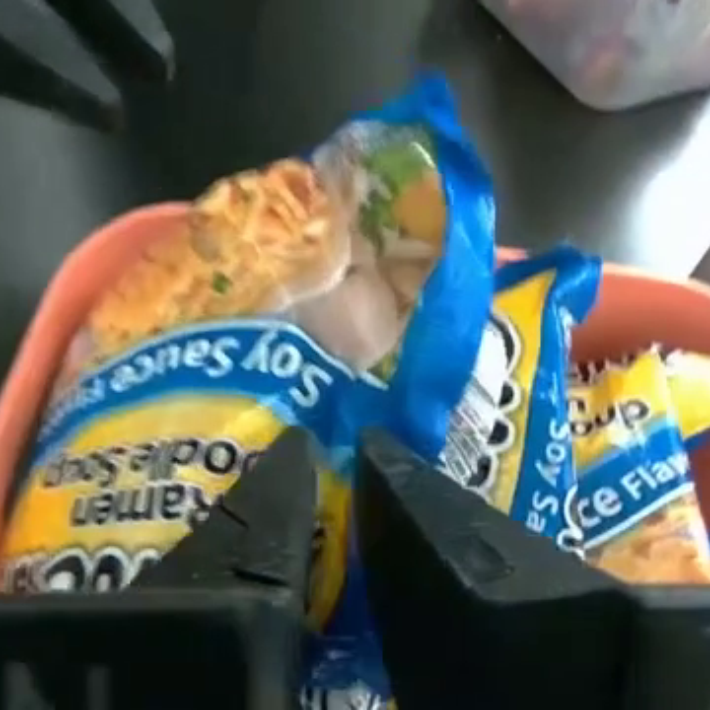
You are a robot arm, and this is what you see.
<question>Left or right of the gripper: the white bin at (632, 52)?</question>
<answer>right</answer>
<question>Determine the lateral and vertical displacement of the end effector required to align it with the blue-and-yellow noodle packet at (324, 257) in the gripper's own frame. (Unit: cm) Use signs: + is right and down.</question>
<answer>[-0.3, -2.9]</answer>
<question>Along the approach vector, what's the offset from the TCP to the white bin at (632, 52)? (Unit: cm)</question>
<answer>27.0</answer>
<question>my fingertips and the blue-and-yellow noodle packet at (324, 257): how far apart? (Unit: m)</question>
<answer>0.040</answer>
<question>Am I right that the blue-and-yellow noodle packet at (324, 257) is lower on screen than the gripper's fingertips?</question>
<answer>no</answer>
